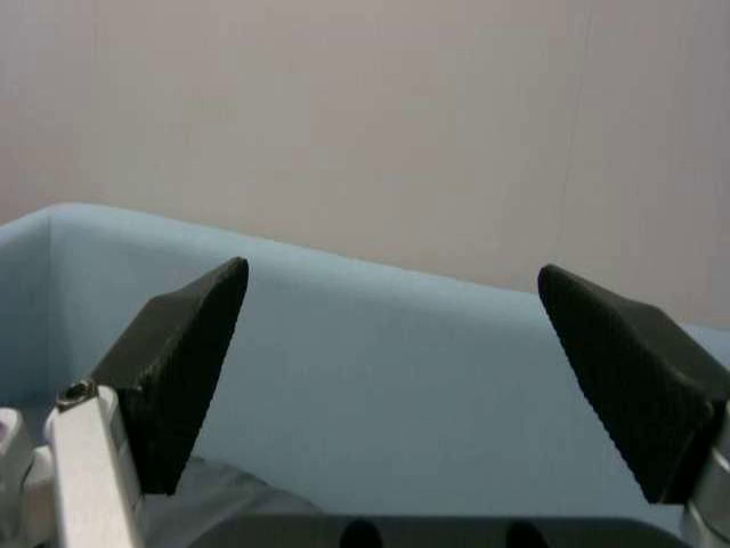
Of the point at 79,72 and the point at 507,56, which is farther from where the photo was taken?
the point at 79,72

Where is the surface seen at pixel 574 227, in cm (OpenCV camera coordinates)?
(40.1, -6.9, 69.1)

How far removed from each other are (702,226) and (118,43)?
49.95 inches

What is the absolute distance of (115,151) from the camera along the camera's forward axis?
93.6 centimetres

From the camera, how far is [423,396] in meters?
0.673

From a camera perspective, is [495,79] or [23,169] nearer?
[495,79]

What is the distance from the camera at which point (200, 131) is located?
863 mm

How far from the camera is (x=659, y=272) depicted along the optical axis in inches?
26.12

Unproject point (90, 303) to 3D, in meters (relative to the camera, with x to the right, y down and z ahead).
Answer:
(-0.656, 0.049, 0.880)

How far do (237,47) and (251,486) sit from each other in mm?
694

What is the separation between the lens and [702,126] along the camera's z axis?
0.613 metres

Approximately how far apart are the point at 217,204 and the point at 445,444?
64.5 cm

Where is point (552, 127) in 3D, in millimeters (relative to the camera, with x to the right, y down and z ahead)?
(354, -207, 679)

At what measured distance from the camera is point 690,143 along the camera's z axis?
62.3 centimetres

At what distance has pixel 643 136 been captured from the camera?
0.643 metres

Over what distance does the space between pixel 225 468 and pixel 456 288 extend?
528 mm

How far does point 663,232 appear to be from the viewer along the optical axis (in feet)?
2.147

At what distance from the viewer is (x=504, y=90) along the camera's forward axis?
69.0 centimetres

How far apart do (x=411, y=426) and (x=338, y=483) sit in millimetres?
181

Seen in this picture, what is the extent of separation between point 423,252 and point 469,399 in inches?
9.36
